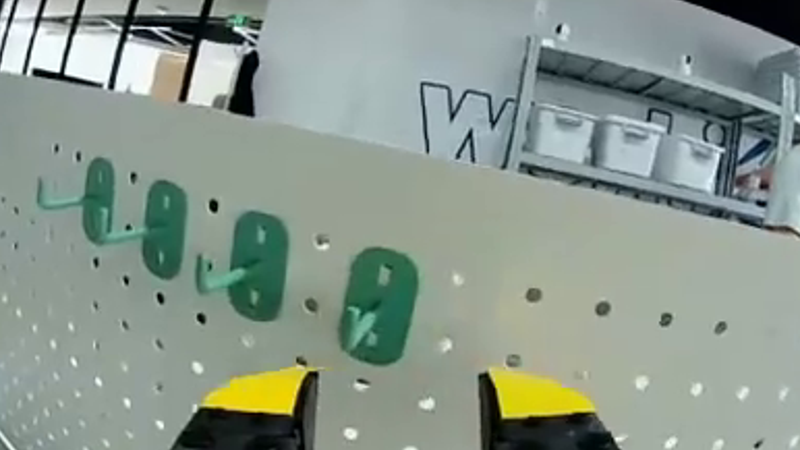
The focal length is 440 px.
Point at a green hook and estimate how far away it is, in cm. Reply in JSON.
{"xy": [378, 305], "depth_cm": 15.2}
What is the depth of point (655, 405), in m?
0.125
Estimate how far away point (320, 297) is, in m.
0.158
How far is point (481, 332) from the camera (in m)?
0.143
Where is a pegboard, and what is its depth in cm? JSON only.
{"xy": [695, 405], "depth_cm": 12.0}
